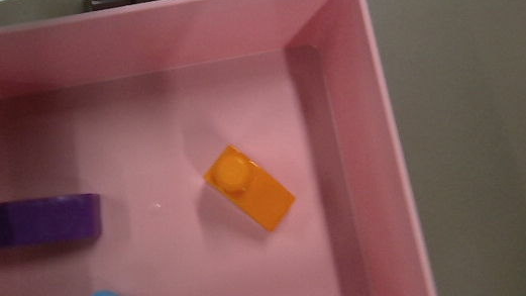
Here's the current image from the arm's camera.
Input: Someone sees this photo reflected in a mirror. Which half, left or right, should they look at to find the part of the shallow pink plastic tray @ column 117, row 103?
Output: right
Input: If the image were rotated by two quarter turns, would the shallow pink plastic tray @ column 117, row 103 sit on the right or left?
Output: right
